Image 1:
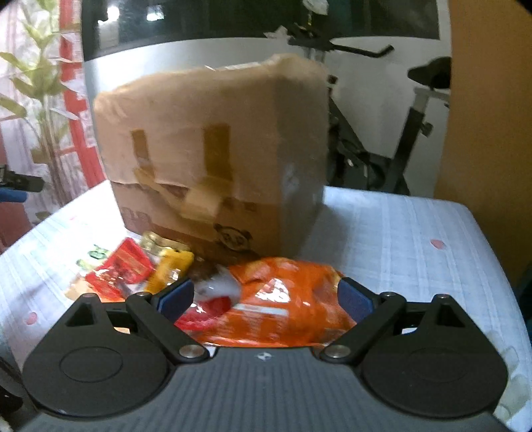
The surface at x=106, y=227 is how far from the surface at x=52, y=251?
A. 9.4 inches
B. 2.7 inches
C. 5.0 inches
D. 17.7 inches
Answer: C
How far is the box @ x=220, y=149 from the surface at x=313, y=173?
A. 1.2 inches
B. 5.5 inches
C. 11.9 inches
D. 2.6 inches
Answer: B
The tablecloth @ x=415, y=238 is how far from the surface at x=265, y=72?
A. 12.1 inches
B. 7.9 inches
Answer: A
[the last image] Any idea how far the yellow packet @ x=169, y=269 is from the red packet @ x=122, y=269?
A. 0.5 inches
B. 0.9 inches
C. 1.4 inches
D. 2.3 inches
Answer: D
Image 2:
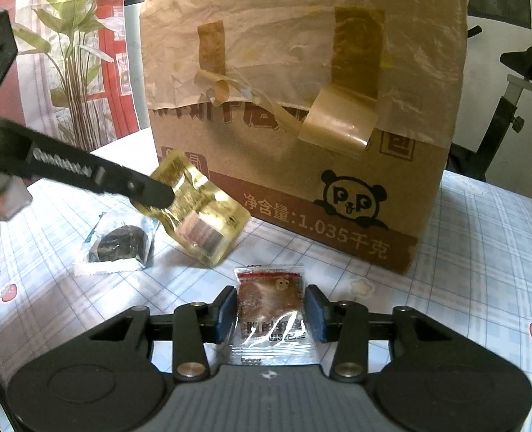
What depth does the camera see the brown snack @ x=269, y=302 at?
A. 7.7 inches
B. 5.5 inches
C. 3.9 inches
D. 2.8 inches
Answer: B
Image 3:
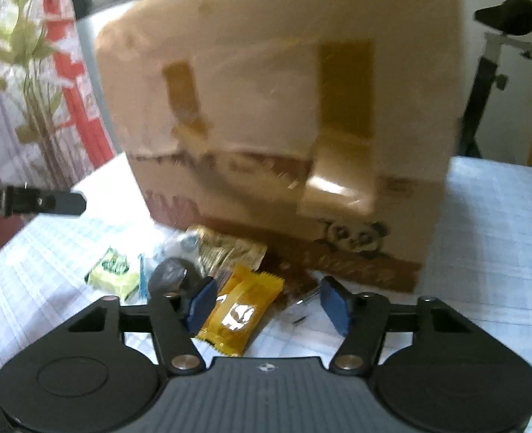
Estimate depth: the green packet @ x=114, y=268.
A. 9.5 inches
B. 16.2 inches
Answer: A
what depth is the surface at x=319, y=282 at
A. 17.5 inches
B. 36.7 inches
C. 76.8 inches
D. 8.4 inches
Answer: D
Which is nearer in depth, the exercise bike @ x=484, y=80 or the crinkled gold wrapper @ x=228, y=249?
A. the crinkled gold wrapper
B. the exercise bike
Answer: A
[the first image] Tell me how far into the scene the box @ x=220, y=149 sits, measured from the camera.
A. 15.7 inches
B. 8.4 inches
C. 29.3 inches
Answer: B
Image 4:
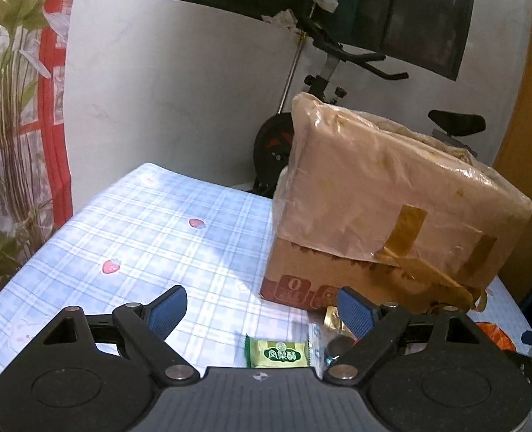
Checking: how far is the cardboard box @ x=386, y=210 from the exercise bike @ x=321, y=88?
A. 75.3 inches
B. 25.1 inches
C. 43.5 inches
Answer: C
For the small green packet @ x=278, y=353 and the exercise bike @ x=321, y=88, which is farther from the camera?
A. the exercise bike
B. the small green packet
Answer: A
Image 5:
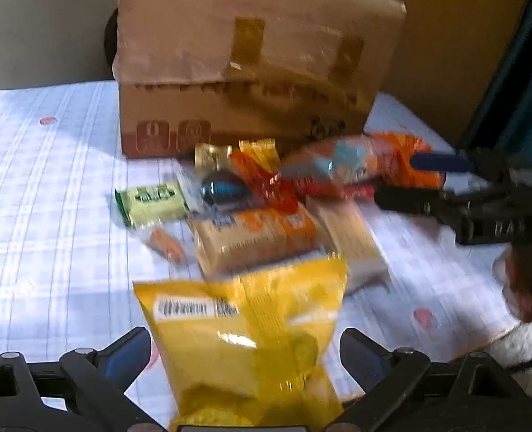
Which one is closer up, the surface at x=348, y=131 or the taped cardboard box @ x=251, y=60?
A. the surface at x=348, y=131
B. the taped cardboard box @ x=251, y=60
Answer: B
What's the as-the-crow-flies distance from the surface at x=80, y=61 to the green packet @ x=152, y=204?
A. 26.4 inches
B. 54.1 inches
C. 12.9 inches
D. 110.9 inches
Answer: B
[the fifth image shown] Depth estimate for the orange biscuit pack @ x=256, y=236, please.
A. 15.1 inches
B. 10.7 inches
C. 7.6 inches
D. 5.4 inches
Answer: B
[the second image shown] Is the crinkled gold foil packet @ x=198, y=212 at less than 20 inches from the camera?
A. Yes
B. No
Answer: A
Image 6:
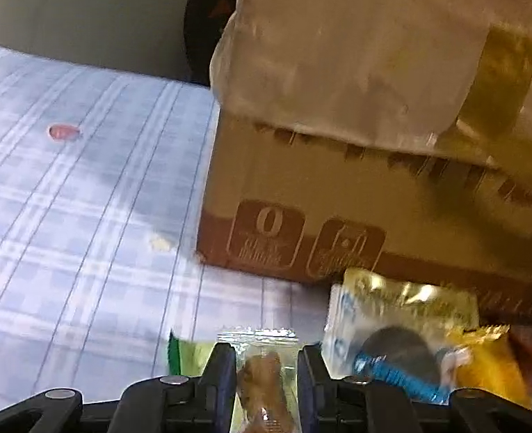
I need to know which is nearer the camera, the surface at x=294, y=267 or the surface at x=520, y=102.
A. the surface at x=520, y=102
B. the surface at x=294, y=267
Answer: A
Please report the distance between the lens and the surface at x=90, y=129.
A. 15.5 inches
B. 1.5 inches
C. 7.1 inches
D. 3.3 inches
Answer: A
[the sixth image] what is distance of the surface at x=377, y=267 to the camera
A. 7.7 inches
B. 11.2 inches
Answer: B
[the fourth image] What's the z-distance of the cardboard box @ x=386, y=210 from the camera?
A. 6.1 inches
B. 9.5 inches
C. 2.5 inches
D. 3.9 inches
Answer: B
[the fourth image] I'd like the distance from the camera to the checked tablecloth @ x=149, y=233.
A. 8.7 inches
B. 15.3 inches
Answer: B
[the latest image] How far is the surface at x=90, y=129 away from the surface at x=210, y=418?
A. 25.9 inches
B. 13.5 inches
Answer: B
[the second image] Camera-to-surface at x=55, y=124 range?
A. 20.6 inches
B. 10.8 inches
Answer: A
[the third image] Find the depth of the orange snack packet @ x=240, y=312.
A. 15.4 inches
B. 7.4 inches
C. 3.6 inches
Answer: B
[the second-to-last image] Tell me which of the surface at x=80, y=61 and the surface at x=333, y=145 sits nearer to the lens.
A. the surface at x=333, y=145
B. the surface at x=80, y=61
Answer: A
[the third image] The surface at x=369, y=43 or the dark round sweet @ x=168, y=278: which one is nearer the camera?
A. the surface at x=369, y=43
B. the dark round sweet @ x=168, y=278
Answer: A
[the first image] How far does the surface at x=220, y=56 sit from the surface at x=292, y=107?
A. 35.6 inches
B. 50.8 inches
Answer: B
